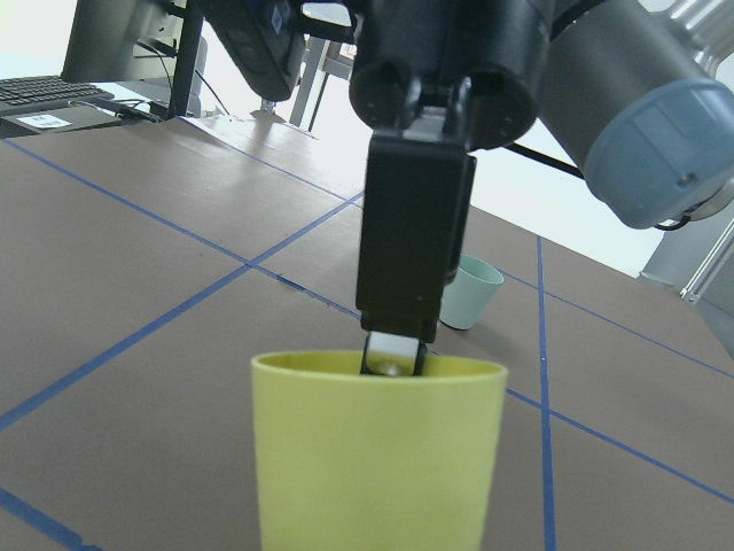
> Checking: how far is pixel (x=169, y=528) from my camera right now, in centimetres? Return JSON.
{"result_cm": 34.1}
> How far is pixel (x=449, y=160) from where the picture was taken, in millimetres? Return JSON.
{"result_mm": 144}
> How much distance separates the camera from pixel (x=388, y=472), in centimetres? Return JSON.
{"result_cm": 14.6}
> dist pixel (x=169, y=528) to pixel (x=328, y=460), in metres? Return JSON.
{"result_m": 0.253}
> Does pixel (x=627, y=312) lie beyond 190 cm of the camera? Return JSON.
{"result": false}
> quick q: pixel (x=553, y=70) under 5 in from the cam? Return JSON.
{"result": false}
